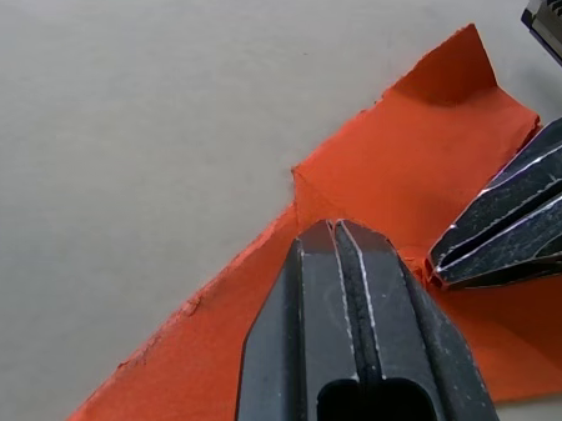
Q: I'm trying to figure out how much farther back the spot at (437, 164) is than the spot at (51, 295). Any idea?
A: approximately 0.036 m
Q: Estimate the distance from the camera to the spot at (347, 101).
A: approximately 0.146 m
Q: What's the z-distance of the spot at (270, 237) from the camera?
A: approximately 0.113 m
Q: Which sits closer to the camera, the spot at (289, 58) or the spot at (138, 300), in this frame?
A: the spot at (138, 300)
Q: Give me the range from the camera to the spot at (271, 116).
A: approximately 0.138 m
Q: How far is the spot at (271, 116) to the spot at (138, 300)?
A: approximately 0.063 m
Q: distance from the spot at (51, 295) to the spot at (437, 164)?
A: approximately 0.100 m
